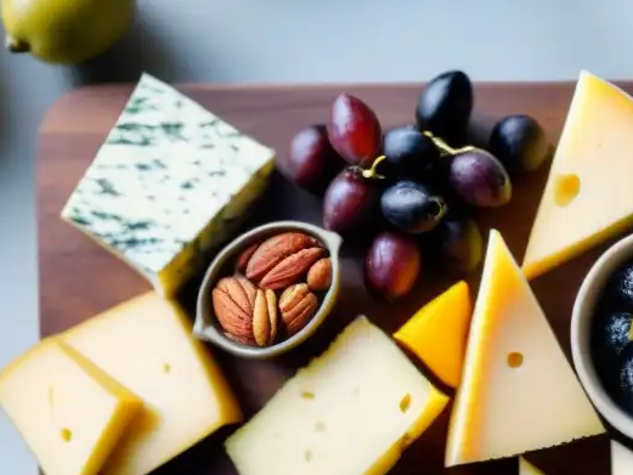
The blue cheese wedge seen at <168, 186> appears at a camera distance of 28 inches.
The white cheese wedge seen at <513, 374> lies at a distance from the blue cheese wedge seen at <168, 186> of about 6 inches.
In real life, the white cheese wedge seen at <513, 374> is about 3 inches long.
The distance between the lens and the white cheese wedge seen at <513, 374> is 28 inches.
